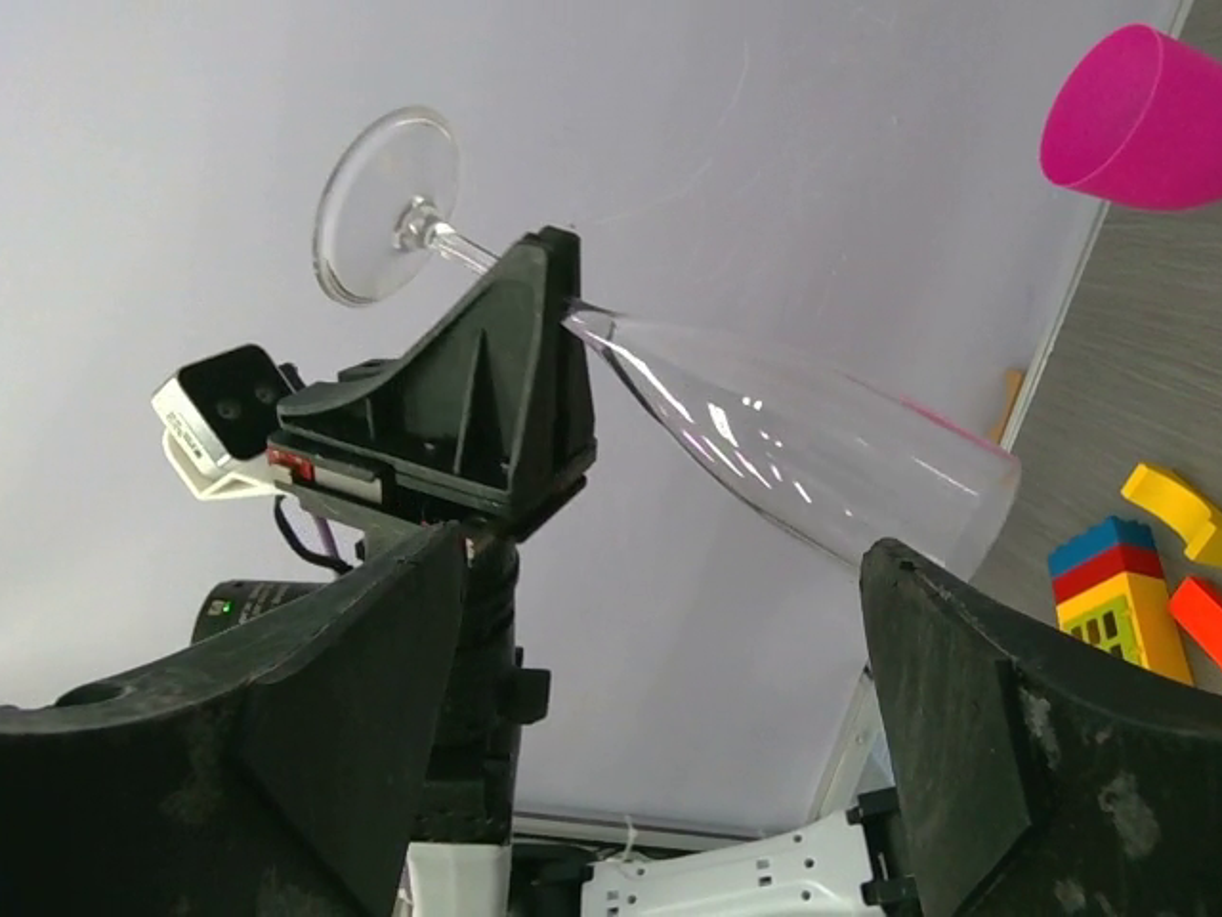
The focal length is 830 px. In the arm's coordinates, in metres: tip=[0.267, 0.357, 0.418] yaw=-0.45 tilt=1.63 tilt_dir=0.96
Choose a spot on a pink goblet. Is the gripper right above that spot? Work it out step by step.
Pink goblet: at (1156, 123)
Going straight down, the gripper lands: right of the image
Gap right in the image ≈ 0.058 m, after correcting for the viewing angle (in raw pixels, the point is left of the landing spot)
Gap up in the image ≈ 0.305 m
Image right, in the arm's axes = (cos(yaw), sin(yaw)) = (cos(-0.45), sin(-0.45)) = (0.900, -0.435)
Image up, in the arm's axes = (-sin(yaw), cos(yaw)) = (0.435, 0.900)
Move = gap right × image right + gap up × image up = 0.058 × (0.900, -0.435) + 0.305 × (0.435, 0.900) = (0.185, 0.249) m
Target = tip + move = (0.267, 0.357) + (0.185, 0.249) = (0.452, 0.606) m
Length of the move = √(0.185² + 0.249²) = 0.310 m
Lined up (within 0.02 m)? 0.310 ≥ 0.02, so no
